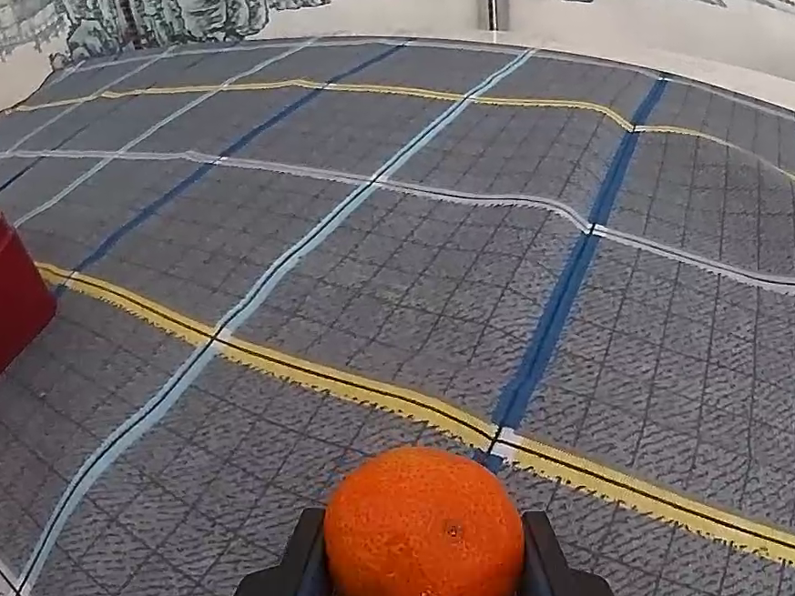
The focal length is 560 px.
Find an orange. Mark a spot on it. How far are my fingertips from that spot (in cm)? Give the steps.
Where the fingertips would meet: pixel (426, 532), depth ≈ 12.9 cm
Orange: pixel (421, 527), depth ≈ 9.9 cm
Forward = object depth - fingertip depth = 9.9 - 12.9 = -3.0 cm
Right of the fingertips ≈ -0.1 cm
Down from the fingertips ≈ -0.9 cm
Straight-line distance = sqrt(forward^2 + right^2 + down^2) = sqrt((-3.0)^2 + (-0.1)^2 + (-0.9)^2) = 3.1 cm
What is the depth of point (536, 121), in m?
0.279
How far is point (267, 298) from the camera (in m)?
0.198
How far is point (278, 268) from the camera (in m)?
0.208
